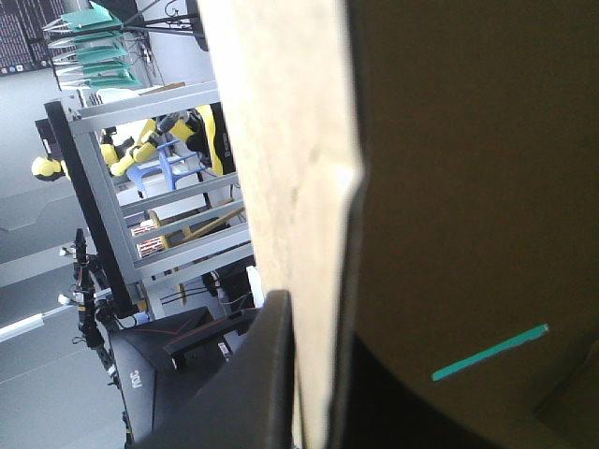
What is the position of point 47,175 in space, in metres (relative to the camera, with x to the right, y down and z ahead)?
(-0.857, -0.090, 1.612)

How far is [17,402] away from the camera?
2457mm

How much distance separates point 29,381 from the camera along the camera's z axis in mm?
2529

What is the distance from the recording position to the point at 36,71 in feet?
8.80

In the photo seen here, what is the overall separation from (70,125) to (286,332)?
1.06 metres

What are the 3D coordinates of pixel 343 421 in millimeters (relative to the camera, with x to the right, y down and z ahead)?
(6, 30, 64)

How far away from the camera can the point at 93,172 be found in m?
1.05

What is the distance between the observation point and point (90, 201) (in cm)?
106.1

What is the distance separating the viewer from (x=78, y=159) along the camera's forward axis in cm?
102.9

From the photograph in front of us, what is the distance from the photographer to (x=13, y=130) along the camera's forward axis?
104.10 inches

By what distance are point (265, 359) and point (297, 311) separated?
2.1cm

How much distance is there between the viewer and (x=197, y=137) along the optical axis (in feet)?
9.83

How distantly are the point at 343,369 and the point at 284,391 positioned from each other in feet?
0.04

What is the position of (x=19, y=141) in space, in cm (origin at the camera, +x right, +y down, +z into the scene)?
(-156.8, -34.0, 265.3)

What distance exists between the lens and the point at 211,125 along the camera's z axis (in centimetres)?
290.2
